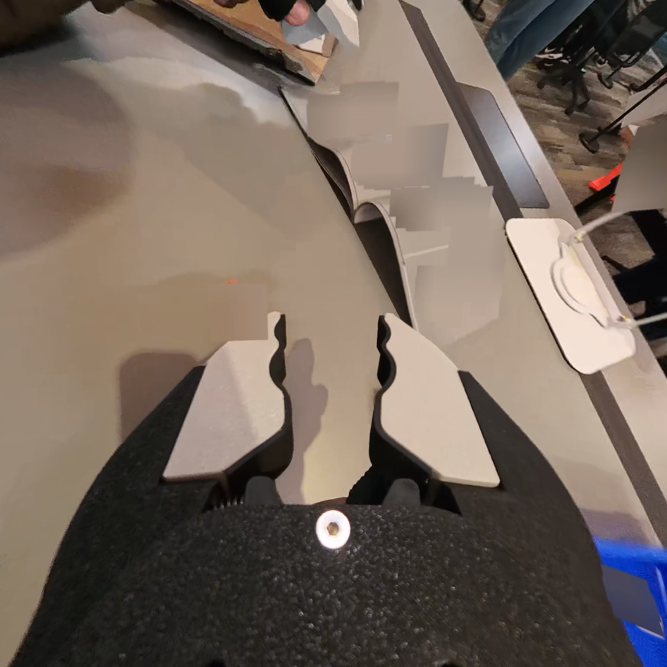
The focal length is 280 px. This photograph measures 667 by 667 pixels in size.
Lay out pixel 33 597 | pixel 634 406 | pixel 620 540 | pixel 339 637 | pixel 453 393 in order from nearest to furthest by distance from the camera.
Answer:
pixel 339 637, pixel 453 393, pixel 33 597, pixel 620 540, pixel 634 406

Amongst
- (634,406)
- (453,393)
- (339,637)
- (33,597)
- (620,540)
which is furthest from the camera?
(634,406)

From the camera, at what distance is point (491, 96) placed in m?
0.502

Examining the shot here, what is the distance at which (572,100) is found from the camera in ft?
9.815

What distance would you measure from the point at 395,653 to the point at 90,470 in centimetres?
20.4

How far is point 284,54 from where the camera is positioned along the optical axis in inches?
12.30

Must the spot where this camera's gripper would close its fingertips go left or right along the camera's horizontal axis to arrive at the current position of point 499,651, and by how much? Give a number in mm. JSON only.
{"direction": "right", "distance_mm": 23}

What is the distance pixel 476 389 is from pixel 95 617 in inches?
3.68

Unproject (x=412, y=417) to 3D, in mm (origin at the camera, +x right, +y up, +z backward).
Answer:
(22, -23, -76)

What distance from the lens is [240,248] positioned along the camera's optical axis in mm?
244

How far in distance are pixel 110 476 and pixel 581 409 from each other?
437 millimetres

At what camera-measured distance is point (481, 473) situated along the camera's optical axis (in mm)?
64

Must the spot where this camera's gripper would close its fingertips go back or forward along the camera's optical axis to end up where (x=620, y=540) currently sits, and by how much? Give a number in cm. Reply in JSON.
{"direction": "forward", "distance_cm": 14.2}

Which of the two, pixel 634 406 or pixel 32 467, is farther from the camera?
pixel 634 406

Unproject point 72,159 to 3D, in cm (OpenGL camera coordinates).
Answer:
(-20.4, 13.6, -21.9)

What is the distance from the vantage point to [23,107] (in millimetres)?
218

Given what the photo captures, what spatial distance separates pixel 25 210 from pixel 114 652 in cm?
27.8

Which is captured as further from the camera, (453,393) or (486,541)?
(453,393)

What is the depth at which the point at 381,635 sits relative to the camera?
0.039 metres

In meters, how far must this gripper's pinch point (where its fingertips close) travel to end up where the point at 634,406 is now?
0.462

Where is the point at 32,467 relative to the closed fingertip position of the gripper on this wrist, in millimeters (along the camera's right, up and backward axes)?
(-170, -84, -14)

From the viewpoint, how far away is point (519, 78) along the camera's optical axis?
2.740m

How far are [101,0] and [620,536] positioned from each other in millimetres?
684

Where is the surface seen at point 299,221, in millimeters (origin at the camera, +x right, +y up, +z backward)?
(-34, 111, -275)

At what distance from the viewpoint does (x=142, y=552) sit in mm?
49

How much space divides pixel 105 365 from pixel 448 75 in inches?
25.18
